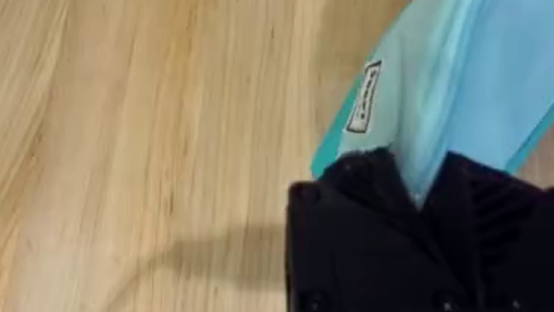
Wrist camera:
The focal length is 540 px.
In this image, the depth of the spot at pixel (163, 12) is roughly 0.31m.
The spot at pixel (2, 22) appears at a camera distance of 0.32m.
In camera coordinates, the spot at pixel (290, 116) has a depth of 0.28m.
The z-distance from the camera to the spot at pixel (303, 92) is 0.28m.
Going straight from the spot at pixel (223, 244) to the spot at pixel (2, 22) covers 0.19m.
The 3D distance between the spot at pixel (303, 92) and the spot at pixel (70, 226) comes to 0.14m.
